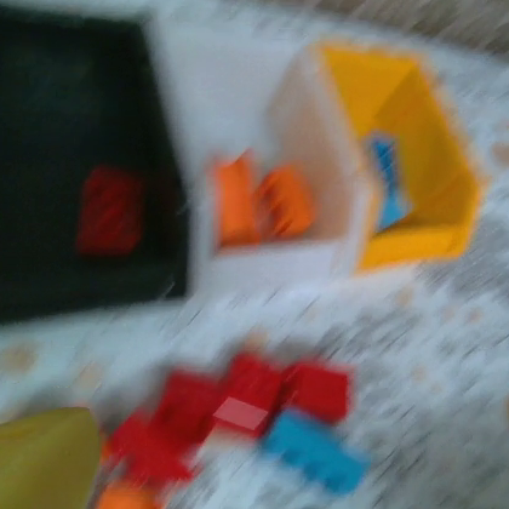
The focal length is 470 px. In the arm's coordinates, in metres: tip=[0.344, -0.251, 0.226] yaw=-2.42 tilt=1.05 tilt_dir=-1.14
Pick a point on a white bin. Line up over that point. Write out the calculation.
White bin: at (290, 120)
Where the gripper would land: (159, 487)
Error right in the picture ≈ 0.054 m
Error up in the picture ≈ 0.259 m
Picture right, in the arm's axes = (cos(yaw), sin(yaw)) = (cos(-2.42), sin(-2.42)) = (-0.751, -0.661)
Picture up, in the arm's axes = (-sin(yaw), cos(yaw)) = (0.661, -0.751)
Move = error right × picture right + error up × picture up = 0.054 × (-0.751, -0.661) + 0.259 × (0.661, -0.751) = (0.131, -0.230) m
New position = tip + move = (0.344, -0.251) + (0.131, -0.230) = (0.475, -0.481) m
Distance to move = √(0.131² + (-0.230)²) = 0.265 m
Lined up to begin with (within 0.02 m)? 0.265 ≥ 0.02, so no
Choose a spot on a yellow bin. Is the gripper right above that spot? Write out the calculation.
Yellow bin: at (434, 167)
Where the gripper would land: (159, 487)
Error right in the picture ≈ 0.186 m
Error up in the picture ≈ 0.251 m
Picture right, in the arm's axes = (cos(yaw), sin(yaw)) = (cos(-2.42), sin(-2.42)) = (-0.751, -0.661)
Picture up, in the arm's axes = (-sin(yaw), cos(yaw)) = (0.661, -0.751)
Move = error right × picture right + error up × picture up = 0.186 × (-0.751, -0.661) + 0.251 × (0.661, -0.751) = (0.026, -0.311) m
New position = tip + move = (0.344, -0.251) + (0.026, -0.311) = (0.370, -0.562) m
Distance to move = √(0.026² + (-0.311)²) = 0.312 m
Lined up (within 0.02 m)? 0.312 ≥ 0.02, so no
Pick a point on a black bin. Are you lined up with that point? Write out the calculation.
Black bin: at (35, 107)
Where the gripper would land: (159, 487)
Error right in the picture ≈ -0.115 m
Error up in the picture ≈ 0.219 m
Picture right, in the arm's axes = (cos(yaw), sin(yaw)) = (cos(-2.42), sin(-2.42)) = (-0.751, -0.661)
Picture up, in the arm's axes = (-sin(yaw), cos(yaw)) = (0.661, -0.751)
Move = error right × picture right + error up × picture up = -0.115 × (-0.751, -0.661) + 0.219 × (0.661, -0.751) = (0.231, -0.088) m
New position = tip + move = (0.344, -0.251) + (0.231, -0.088) = (0.575, -0.339) m
Distance to move = √(0.231² + (-0.088)²) = 0.247 m
Lined up (within 0.02 m)? 0.247 ≥ 0.02, so no
